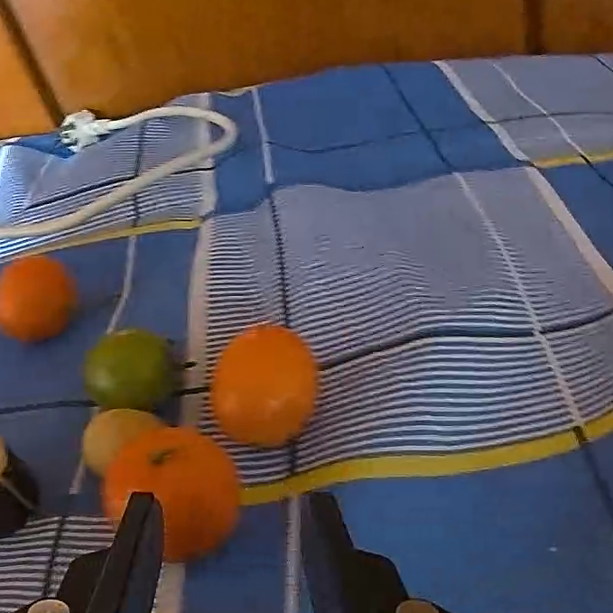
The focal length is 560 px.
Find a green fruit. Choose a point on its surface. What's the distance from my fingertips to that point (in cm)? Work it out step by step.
Where the fingertips would meet: at (235, 511), depth ≈ 12.9 cm
Green fruit: at (130, 370), depth ≈ 19.1 cm
Forward = object depth - fingertip depth = 19.1 - 12.9 = 6.2 cm
Right of the fingertips ≈ -3.6 cm
Down from the fingertips ≈ -3.2 cm
Total distance = √(forward² + right² + down²) = √(6.2² + (-3.6)² + (-3.2)²) = 7.9 cm
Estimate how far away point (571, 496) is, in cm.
13.4
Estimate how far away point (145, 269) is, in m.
0.264
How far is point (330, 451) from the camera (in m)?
0.171
